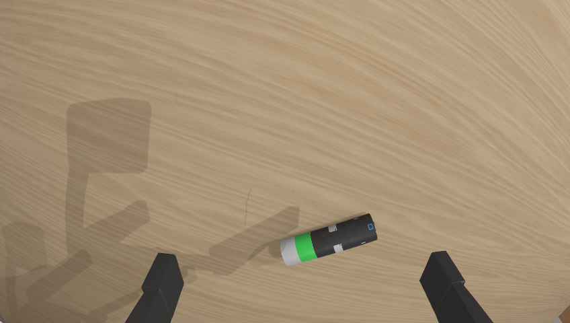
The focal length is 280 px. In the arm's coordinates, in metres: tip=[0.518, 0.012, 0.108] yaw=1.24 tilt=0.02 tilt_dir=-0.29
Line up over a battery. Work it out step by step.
Battery: pixel (328, 240)
Going straight down, the gripper lands at: (296, 163)
Offset right in the image: about 0.024 m
Offset up in the image: about -0.051 m
Image right, in the arm's axes = (cos(yaw), sin(yaw)) = (cos(1.24), sin(1.24)) = (0.325, 0.946)
Image up, in the arm's axes = (-sin(yaw), cos(yaw)) = (-0.946, 0.325)
Move = offset right * image right + offset up * image up = 0.024 * (0.325, 0.946) + (-0.051) * (-0.946, 0.325) = (0.056, 0.006) m
Goal = tip + move = (0.518, 0.012) + (0.056, 0.006) = (0.574, 0.018) m
Length of the move = sqrt(0.056^2 + 0.006^2) = 0.056 m
Already lined up (within 0.02 m)? 0.056 >= 0.02, so no
